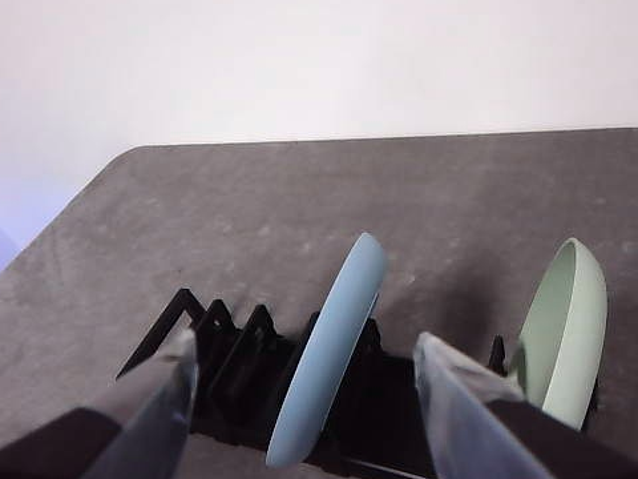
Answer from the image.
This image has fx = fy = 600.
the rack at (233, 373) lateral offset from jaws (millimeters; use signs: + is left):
68
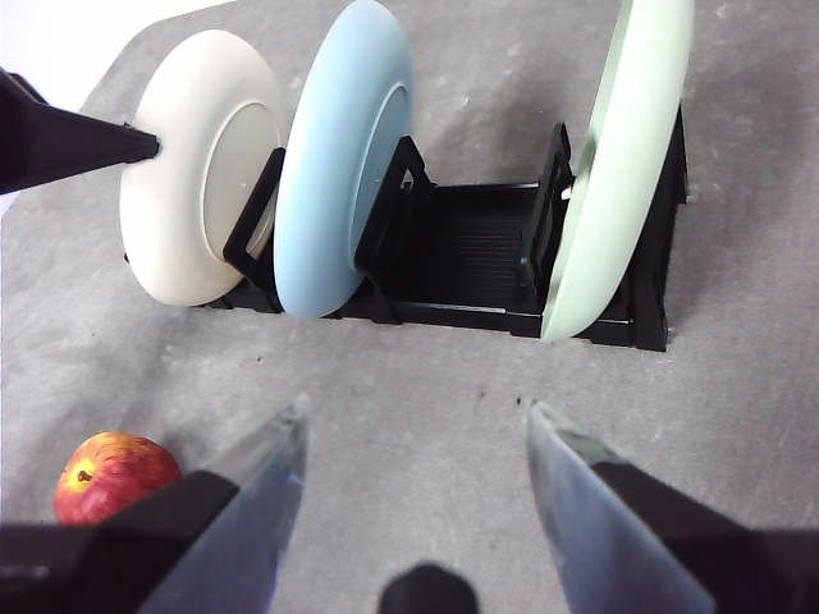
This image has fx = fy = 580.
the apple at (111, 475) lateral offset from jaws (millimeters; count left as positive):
200
